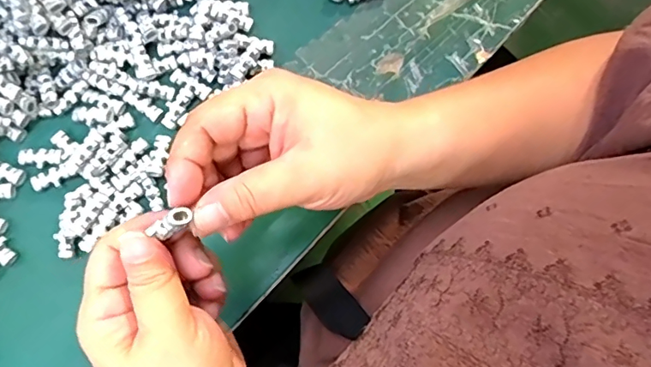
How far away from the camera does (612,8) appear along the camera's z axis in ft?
3.69

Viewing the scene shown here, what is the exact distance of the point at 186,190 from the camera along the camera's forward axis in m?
0.22

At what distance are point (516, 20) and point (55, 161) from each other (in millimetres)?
346

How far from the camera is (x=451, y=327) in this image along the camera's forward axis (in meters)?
0.22

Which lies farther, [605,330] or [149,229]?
[149,229]

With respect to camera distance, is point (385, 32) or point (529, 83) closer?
point (529, 83)

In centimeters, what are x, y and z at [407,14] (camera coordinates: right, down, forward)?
(6.1, -12.6, 37.0)

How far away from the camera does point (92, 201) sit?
1.090 feet

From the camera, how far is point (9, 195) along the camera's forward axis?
34.3 cm

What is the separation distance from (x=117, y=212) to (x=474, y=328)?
0.24m

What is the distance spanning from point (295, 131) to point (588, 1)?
45.06 inches

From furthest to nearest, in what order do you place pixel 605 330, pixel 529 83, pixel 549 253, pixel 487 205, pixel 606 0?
pixel 606 0, pixel 529 83, pixel 487 205, pixel 549 253, pixel 605 330

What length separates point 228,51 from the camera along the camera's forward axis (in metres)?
0.35

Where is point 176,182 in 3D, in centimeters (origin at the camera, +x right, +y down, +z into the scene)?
(-6.6, -0.1, 21.9)

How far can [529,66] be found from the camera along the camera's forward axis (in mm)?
295

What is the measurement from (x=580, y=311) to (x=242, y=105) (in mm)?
159

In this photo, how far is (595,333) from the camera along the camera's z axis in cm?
17.7

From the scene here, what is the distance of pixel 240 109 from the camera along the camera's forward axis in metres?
0.22

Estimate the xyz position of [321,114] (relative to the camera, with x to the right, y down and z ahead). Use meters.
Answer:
(-0.002, -0.031, 0.227)

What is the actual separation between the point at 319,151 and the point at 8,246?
0.25 meters

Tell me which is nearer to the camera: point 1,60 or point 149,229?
point 149,229

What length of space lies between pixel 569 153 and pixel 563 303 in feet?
0.42

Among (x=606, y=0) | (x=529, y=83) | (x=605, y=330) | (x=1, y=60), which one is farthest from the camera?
(x=606, y=0)
